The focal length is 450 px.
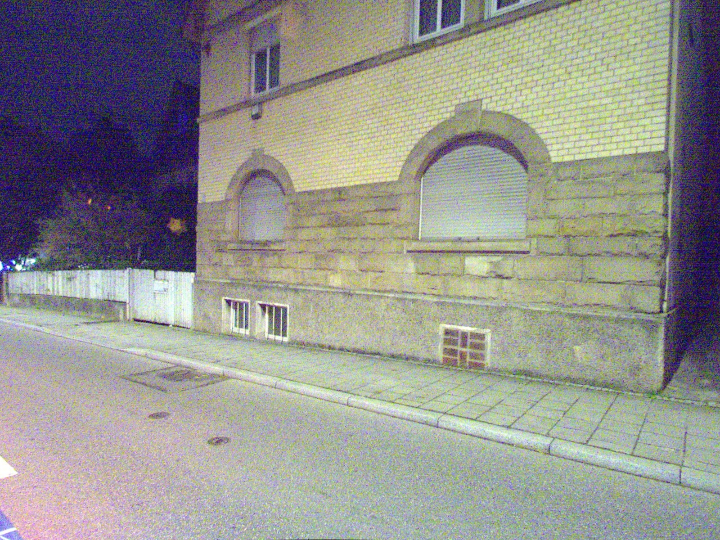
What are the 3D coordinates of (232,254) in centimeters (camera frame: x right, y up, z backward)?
(-286, 34, -985)

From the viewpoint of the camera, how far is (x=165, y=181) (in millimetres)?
38147

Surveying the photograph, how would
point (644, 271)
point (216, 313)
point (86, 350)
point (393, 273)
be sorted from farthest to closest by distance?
point (216, 313), point (86, 350), point (393, 273), point (644, 271)

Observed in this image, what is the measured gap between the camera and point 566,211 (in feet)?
19.0

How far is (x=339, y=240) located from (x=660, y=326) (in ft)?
15.5

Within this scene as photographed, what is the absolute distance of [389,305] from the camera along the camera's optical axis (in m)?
7.23

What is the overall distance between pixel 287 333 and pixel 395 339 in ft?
8.10

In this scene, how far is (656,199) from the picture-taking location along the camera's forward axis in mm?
5229

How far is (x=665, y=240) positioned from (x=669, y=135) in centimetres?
114

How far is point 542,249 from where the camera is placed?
5923 millimetres

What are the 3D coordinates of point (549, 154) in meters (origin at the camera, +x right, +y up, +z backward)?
(2.39, 1.43, -5.91)

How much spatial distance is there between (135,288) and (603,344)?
1184cm

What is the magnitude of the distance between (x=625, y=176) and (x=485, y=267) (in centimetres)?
192

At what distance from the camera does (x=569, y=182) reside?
5.77 meters

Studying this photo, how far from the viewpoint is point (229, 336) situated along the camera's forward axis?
32.0ft

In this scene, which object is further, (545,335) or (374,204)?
(374,204)

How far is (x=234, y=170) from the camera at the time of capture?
9826 millimetres

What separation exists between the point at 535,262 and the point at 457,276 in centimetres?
110

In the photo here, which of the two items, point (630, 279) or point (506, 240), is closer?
point (630, 279)

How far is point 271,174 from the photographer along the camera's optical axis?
30.8ft

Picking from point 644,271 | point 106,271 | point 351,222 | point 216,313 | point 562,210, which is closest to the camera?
point 644,271

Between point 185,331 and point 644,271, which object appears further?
point 185,331

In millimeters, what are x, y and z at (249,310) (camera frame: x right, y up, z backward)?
(-2499, -884, -9945)
